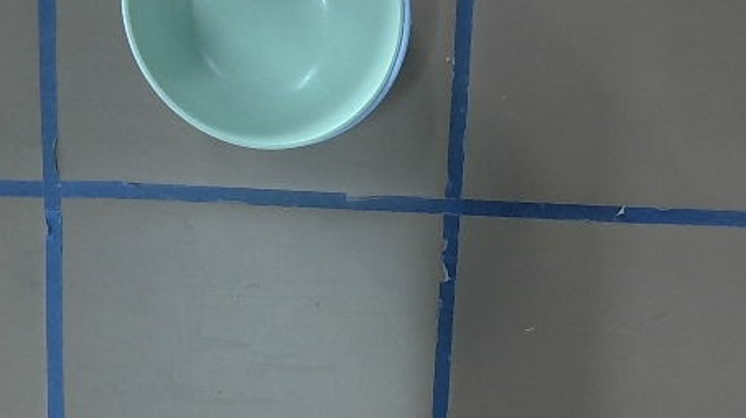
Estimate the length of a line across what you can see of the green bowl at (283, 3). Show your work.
Real size ≈ 14.2 cm
Edges: (122, 3), (409, 3)
Size in the image = 409 − 122 = 287 px
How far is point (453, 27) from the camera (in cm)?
44.6
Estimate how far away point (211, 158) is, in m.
0.46
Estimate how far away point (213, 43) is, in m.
0.43
